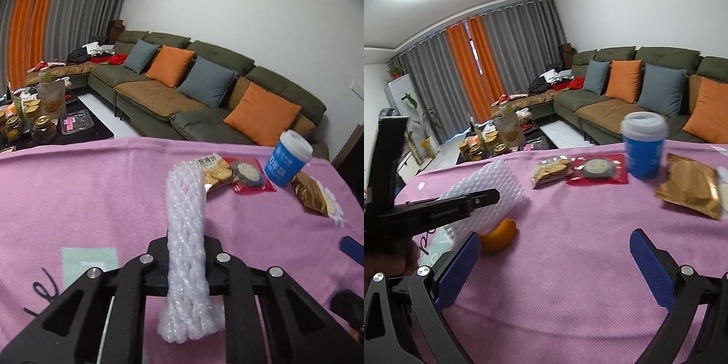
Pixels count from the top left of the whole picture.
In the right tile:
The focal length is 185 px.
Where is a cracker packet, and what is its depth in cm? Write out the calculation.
Pixel: (551, 171)
Edge pixels: (531, 177), (569, 163)
Size in the image = sqrt((569 - 531)^2 + (177 - 163)^2) = 40 px
Physical size: about 5.8 cm
Distance = focal length * physical size / size in the image = 185 * 5.8 / 40 = 26.8 cm
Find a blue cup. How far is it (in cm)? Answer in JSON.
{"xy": [644, 145], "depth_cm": 19.5}
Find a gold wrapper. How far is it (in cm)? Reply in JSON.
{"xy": [691, 189], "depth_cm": 16.9}
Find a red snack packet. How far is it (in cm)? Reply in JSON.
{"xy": [596, 169], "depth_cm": 25.2}
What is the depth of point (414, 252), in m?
0.126
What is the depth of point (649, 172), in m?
0.217
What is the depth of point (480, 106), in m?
3.270
